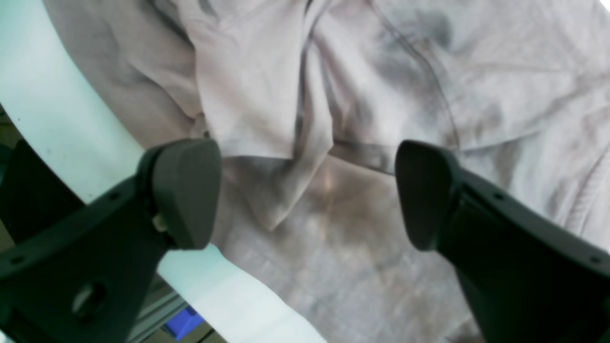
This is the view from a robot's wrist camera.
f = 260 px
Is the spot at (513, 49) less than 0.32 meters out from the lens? yes
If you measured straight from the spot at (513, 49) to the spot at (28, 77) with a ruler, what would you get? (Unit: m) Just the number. 0.397
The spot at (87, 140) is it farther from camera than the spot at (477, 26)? yes
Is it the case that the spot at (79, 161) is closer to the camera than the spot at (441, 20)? no
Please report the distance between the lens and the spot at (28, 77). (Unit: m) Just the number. 0.243
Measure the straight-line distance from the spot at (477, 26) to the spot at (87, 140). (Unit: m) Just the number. 0.305
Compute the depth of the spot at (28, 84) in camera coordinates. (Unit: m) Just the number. 0.243
